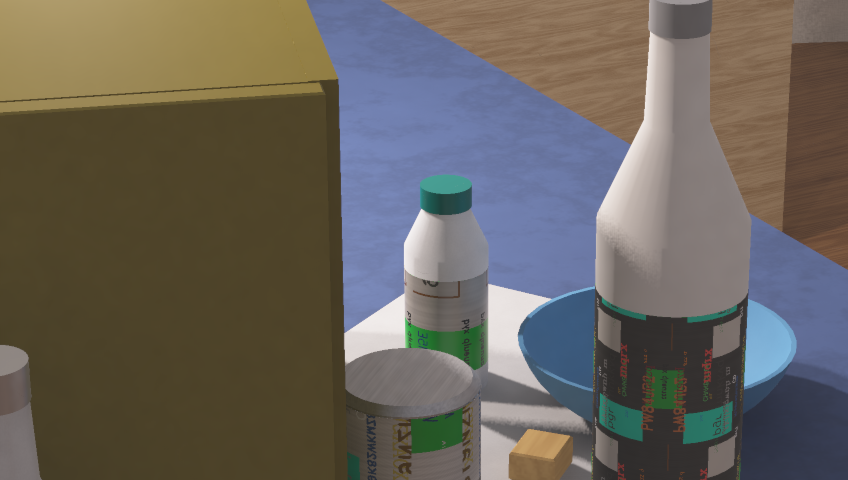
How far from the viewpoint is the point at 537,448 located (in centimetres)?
138.6

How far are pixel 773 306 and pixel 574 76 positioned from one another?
5.865ft

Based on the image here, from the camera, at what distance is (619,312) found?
1240mm

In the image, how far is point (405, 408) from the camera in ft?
4.027

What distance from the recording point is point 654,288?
1224 mm

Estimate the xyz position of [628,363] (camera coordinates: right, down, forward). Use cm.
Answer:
(10.1, 6.1, 124.6)

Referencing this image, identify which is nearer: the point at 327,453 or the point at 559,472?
the point at 327,453

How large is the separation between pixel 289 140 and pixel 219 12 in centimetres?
12.1

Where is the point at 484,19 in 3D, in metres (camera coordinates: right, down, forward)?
(0.078, -0.284, 3.270)

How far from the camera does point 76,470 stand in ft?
3.650

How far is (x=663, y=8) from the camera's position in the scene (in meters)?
1.194

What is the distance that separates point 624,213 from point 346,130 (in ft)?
2.278

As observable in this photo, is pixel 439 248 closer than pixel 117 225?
No

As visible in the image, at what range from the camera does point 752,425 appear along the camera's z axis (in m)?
1.449

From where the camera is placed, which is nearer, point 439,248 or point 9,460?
point 9,460

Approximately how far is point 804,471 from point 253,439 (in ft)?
1.311

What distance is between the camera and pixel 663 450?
1257mm
